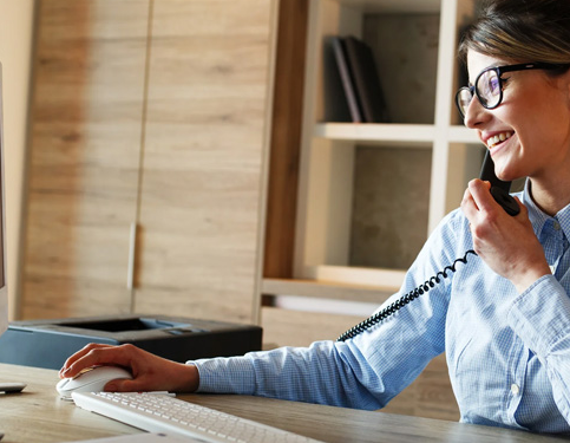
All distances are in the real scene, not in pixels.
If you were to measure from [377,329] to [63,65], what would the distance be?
7.52 feet

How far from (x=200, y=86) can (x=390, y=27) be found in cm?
79

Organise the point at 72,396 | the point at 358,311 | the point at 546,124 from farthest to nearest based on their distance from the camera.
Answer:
1. the point at 358,311
2. the point at 546,124
3. the point at 72,396

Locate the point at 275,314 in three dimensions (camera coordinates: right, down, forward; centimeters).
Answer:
(-3, 32, 317)

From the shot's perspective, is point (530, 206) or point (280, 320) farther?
point (280, 320)

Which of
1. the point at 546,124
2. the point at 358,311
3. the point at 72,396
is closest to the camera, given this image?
the point at 72,396

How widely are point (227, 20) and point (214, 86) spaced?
9.3 inches

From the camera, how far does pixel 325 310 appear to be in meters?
3.11

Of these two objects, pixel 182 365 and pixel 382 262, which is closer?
pixel 182 365

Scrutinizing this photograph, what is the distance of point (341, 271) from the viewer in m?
3.28

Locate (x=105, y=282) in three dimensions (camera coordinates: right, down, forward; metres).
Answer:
(-0.67, 0.23, 3.45)

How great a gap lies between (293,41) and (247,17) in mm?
183

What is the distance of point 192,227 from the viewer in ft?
10.9

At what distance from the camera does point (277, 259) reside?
3265mm

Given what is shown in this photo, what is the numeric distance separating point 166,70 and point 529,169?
207 cm

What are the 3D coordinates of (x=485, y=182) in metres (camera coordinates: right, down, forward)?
(0.32, -0.06, 1.48)

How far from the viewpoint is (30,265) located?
3.58 meters

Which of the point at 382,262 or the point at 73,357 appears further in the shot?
the point at 382,262

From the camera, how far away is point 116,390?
1355 millimetres

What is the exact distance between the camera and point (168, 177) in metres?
3.37

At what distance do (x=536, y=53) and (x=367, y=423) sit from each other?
2.16 ft

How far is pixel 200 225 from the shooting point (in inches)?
130

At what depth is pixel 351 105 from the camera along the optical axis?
3.30 metres
